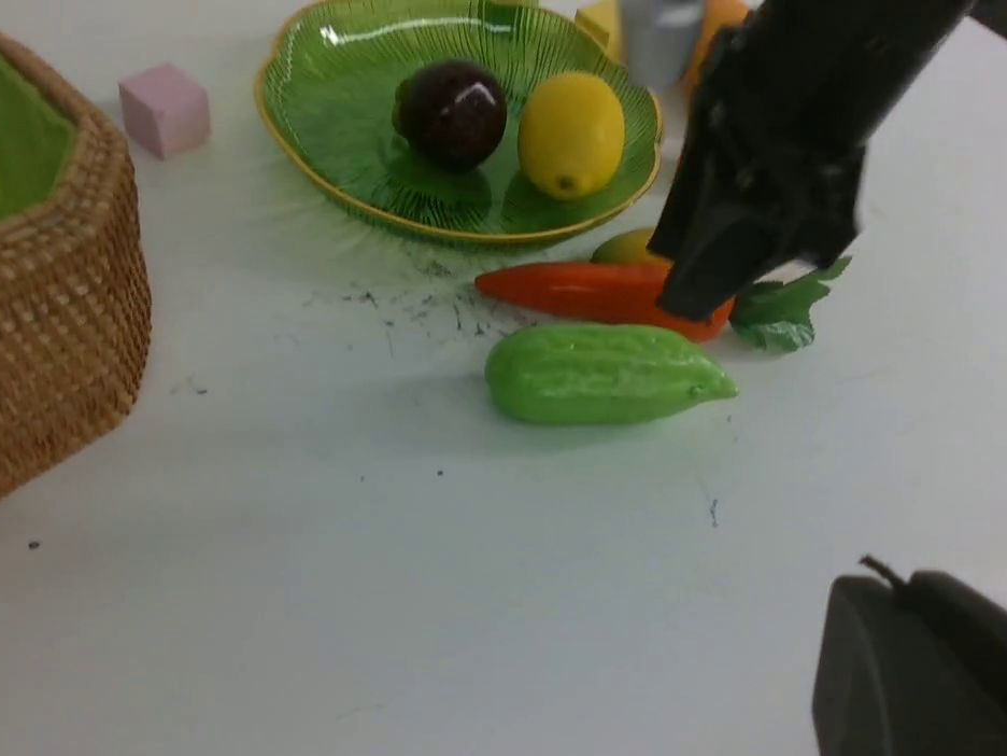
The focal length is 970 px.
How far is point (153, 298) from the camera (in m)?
0.502
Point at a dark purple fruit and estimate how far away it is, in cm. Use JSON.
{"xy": [454, 99], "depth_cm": 55.4}
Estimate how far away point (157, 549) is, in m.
0.416
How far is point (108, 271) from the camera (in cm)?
38.2
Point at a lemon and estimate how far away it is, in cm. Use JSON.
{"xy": [571, 133], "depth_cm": 56.0}
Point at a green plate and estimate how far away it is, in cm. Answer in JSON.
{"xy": [293, 120], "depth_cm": 58.1}
